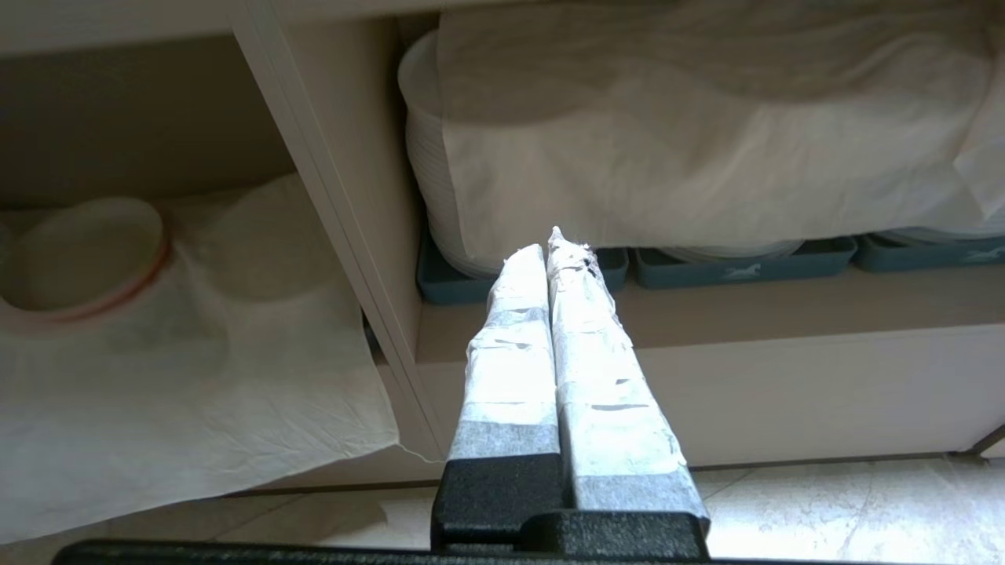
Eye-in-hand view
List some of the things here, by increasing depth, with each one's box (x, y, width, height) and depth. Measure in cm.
1. beige cloth: [438, 0, 567, 264], 47.0 cm
2. stack of white bowls: [397, 31, 105, 247], 50.1 cm
3. stack of white bowls: [875, 207, 130, 39], 57.5 cm
4. blue plastic tray: [853, 235, 152, 37], 59.4 cm
5. stack of white bowls: [660, 240, 143, 23], 59.6 cm
6. blue plastic tray: [416, 230, 213, 74], 60.6 cm
7. blue plastic tray: [634, 237, 223, 52], 60.6 cm
8. white bowl with red rim: [0, 197, 170, 127], 64.9 cm

